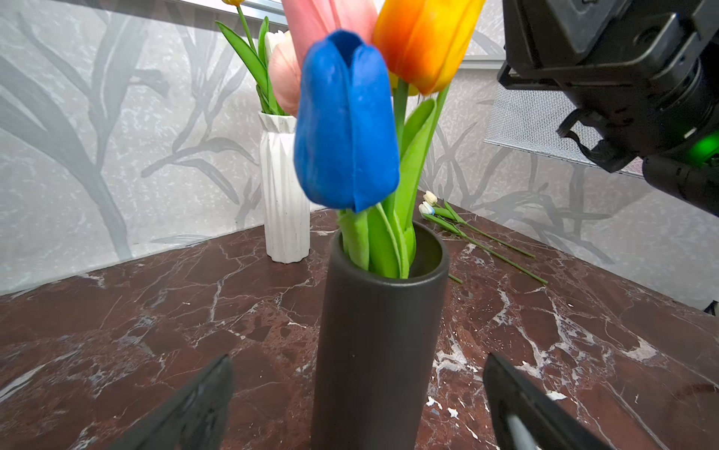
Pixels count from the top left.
How far left or right of the fingertips is the black vase located at (x=380, y=314)?
It comes to 1.2 centimeters to the right.
Is the gripper going to be short of the black vase located at (x=380, y=314) even after moving 6.1 centimeters in the direction it points?
No
